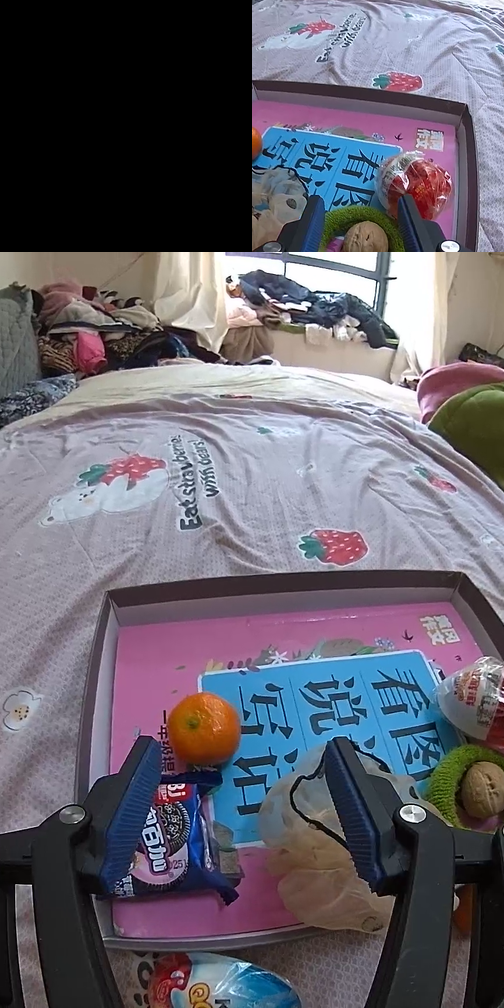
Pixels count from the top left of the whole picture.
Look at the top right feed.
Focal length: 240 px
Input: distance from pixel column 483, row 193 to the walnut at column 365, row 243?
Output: ~131 millimetres.
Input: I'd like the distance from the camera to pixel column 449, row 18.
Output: ~579 millimetres.
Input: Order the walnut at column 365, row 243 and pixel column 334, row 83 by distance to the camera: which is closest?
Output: The walnut at column 365, row 243.
